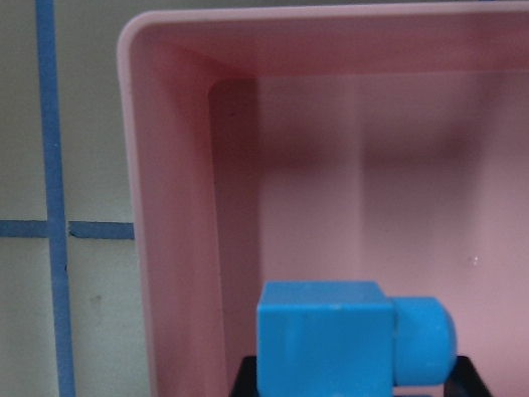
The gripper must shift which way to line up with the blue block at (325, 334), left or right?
Left

